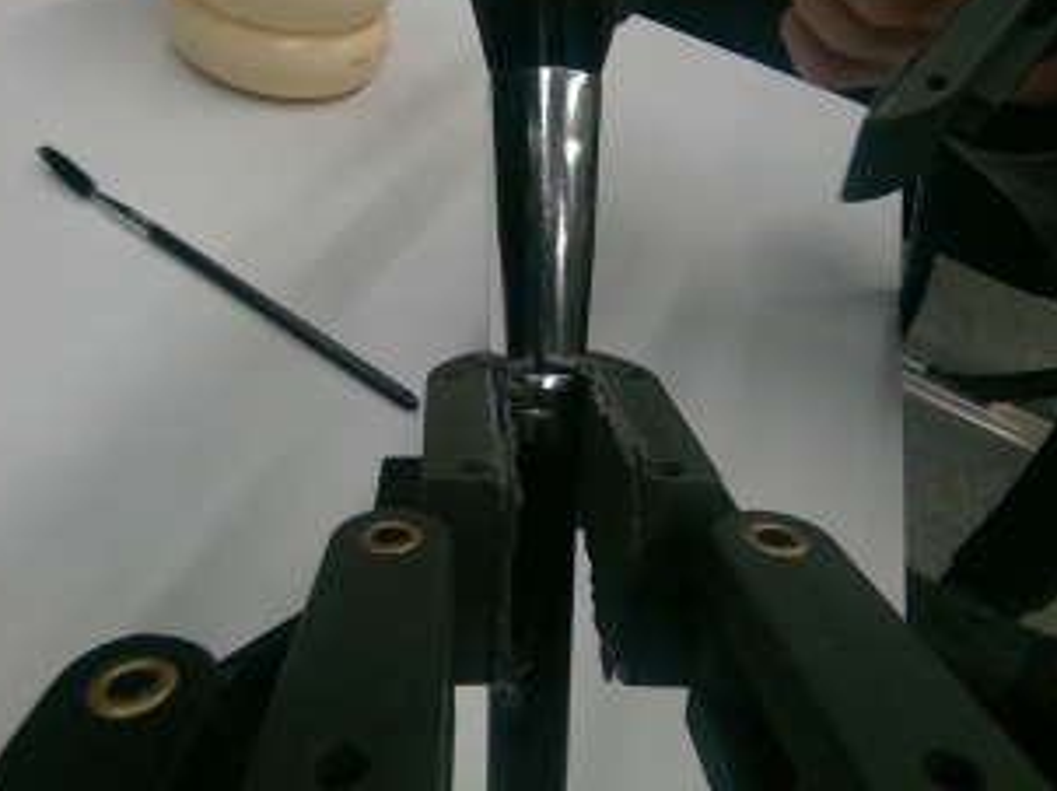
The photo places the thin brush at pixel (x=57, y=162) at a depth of 11 inches.
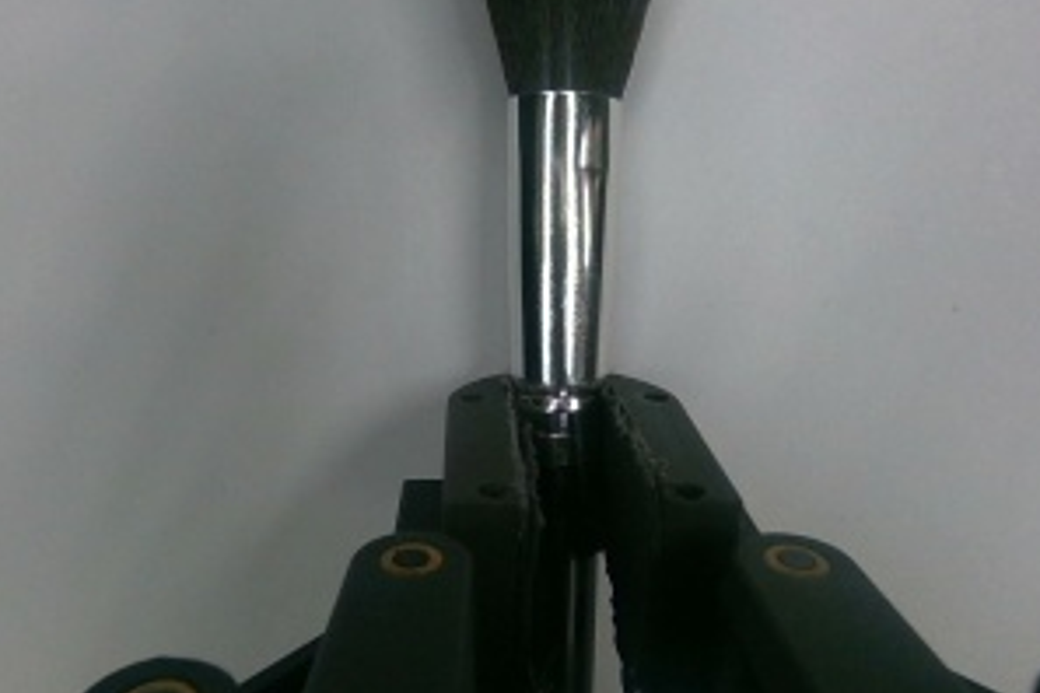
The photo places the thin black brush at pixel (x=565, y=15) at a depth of 3 inches.
